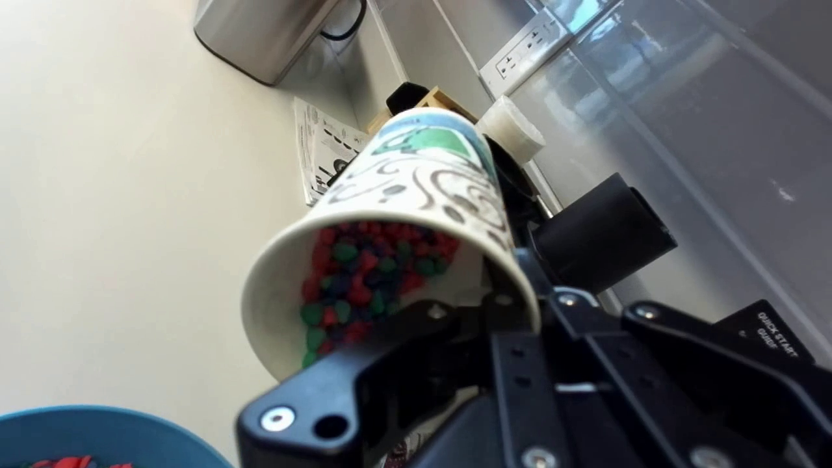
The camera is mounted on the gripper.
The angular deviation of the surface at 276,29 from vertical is 2 deg.
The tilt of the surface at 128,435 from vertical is 29 deg.
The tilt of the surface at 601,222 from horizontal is 89 deg.
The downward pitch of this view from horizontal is 27 deg.
